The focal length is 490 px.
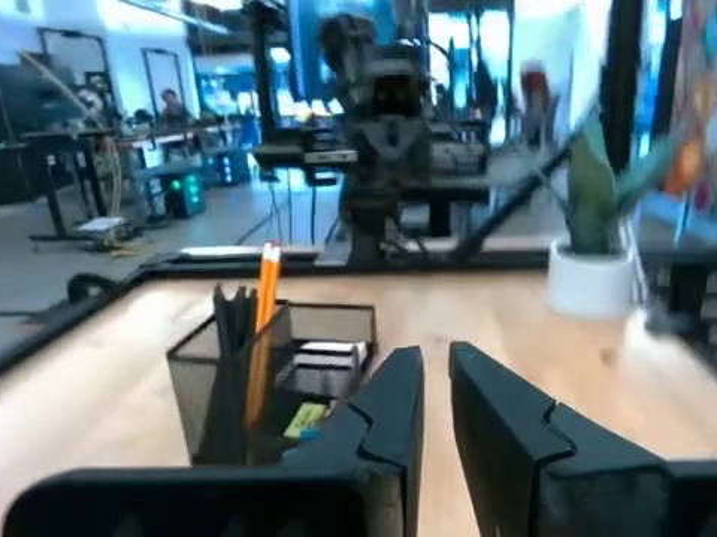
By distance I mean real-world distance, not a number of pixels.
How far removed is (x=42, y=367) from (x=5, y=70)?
4938 millimetres

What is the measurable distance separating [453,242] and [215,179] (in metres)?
4.58

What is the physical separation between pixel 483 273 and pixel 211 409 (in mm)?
500

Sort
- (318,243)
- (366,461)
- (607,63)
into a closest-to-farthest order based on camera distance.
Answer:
1. (366,461)
2. (607,63)
3. (318,243)

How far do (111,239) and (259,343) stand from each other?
4299mm

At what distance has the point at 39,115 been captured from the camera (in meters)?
4.45

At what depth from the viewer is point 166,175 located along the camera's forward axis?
4.59 metres

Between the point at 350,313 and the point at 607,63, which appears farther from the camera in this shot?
the point at 607,63

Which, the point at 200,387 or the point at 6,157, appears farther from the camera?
the point at 6,157

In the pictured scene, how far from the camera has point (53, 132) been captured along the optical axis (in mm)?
4235

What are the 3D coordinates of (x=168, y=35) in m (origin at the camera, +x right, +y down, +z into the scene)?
(-1.804, -2.223, 4.711)

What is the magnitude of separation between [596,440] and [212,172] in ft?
17.20

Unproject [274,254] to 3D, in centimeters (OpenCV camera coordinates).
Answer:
(-7.3, -1.2, 43.0)

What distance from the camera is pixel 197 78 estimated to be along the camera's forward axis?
4.82 m

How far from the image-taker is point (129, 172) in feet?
14.69

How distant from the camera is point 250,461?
365mm

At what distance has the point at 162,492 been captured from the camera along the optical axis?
1.43 inches

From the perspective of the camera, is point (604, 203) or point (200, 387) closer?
point (200, 387)

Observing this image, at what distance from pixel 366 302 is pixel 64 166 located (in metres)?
4.59

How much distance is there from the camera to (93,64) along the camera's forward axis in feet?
15.09

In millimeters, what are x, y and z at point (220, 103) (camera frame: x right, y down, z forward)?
(-1370, -1645, 4921)

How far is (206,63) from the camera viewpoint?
15.790 feet

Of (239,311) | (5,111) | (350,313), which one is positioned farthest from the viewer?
(5,111)
